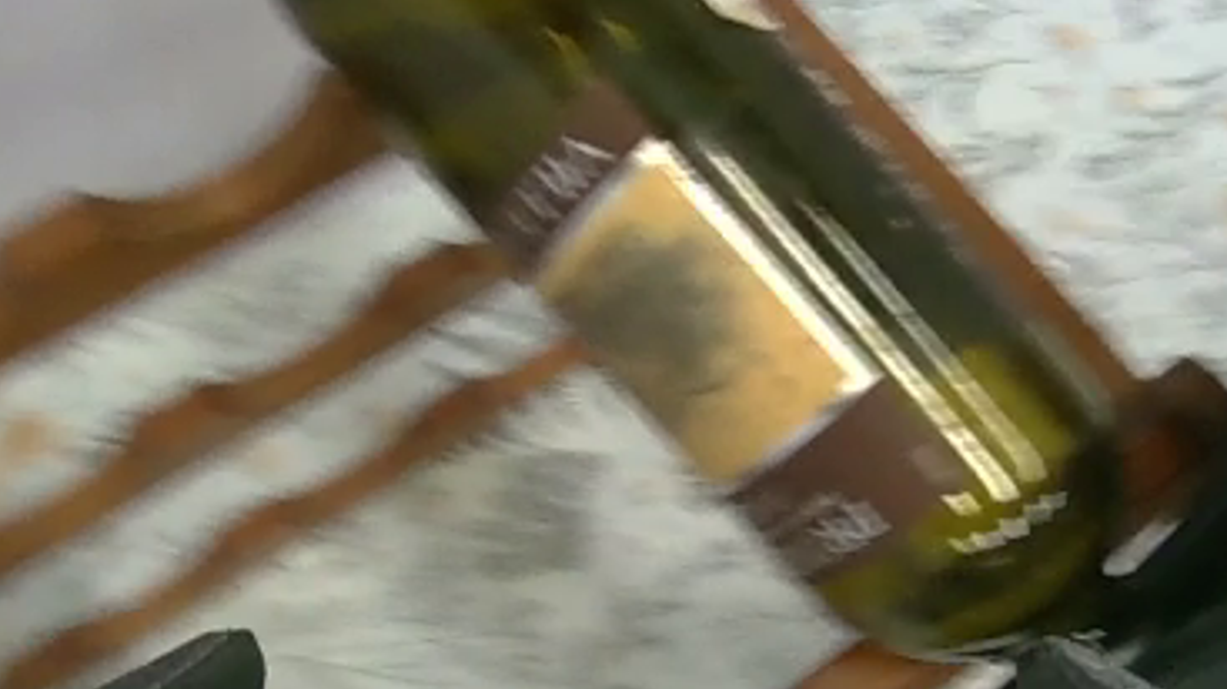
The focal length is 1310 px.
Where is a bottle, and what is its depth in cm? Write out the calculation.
Location: (580, 68)
Opposite edges: (575, 333), (839, 97)
Apparent size = sqrt((839 - 575)**2 + (333 - 97)**2) = 354 px
Real size ~ 6.9 cm
Depth = focal length * real size / apparent size = 1310 * 6.9 / 354 = 25.5 cm
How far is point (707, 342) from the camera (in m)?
0.247
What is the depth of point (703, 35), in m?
0.241
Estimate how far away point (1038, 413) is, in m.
0.247
